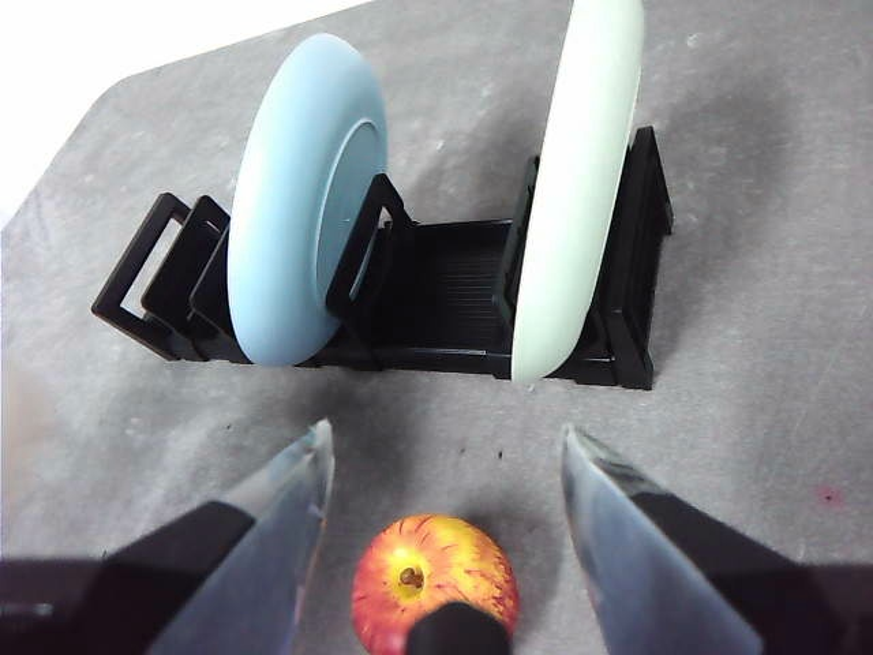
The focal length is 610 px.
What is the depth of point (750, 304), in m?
0.334
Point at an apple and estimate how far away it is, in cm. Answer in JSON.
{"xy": [426, 562], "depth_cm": 26.9}
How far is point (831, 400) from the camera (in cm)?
29.3
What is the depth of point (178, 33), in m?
0.834
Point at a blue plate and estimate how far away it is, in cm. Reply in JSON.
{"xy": [317, 149], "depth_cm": 29.8}
